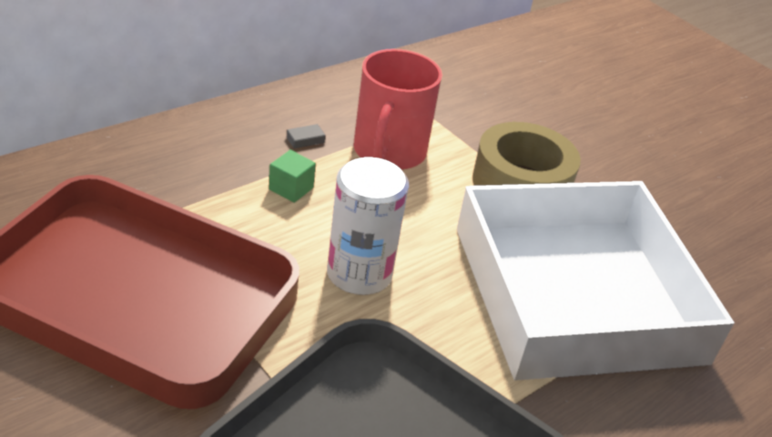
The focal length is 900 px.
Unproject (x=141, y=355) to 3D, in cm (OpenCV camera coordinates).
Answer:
(-21.1, 11.8, 77.4)

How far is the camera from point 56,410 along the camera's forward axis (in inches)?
28.61

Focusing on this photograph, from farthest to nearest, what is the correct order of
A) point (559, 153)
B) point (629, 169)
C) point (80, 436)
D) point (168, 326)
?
point (629, 169)
point (559, 153)
point (168, 326)
point (80, 436)

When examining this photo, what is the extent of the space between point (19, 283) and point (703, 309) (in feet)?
2.100

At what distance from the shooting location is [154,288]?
836 mm

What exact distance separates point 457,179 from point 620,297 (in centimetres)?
23.3

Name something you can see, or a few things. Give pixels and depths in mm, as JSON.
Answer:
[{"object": "block", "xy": [306, 136], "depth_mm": 1039}]

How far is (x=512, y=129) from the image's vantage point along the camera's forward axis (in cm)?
103.4

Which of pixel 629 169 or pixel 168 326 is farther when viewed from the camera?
pixel 629 169

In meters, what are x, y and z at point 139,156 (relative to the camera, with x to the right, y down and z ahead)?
(-0.273, -0.069, 0.993)

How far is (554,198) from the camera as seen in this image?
95.2 cm

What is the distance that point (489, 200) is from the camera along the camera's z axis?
93.7 centimetres

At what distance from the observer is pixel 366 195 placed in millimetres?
789

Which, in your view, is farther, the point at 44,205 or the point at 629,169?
the point at 629,169

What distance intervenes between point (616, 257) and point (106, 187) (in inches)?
21.07

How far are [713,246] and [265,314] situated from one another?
1.691ft

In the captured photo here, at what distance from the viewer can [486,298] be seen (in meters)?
0.873

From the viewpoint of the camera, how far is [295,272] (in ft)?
2.730
